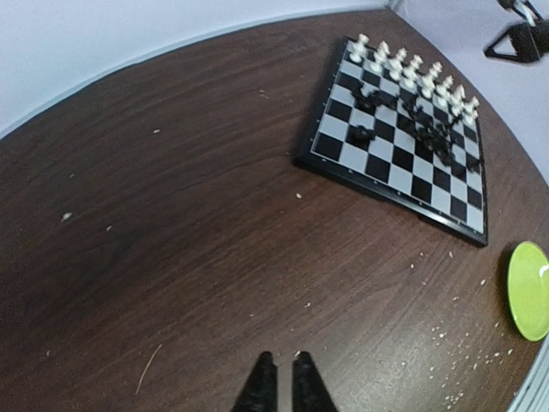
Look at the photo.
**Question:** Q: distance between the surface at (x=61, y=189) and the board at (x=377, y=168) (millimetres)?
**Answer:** Roughly 359 mm.

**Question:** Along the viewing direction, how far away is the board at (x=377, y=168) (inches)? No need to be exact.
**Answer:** Maybe 13 in.

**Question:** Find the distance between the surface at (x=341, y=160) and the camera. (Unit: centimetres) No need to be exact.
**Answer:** Approximately 31 cm.

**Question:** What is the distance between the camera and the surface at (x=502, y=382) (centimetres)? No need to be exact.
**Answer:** 27 cm or so.

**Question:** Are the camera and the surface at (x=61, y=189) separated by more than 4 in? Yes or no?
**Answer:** Yes

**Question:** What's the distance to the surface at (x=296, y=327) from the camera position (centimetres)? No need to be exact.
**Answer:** About 26 cm from the camera.

